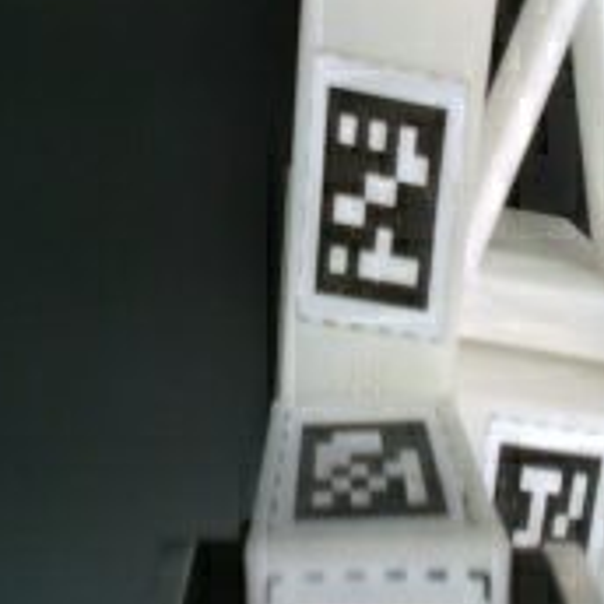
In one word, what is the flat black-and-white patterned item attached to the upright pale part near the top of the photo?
Marker
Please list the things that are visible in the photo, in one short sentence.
The photo shows pale structural parts bearing black-and-white square-patterned tags, pale slanted struts, and a dark surface.
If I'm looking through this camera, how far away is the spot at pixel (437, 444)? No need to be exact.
Roughly 8 centimeters.
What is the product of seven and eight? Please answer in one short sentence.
The product of seven and eight is fifty-six.
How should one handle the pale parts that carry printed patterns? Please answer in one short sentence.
One should hold them by their bare edges so that the printed patterns are neither covered nor scratched.
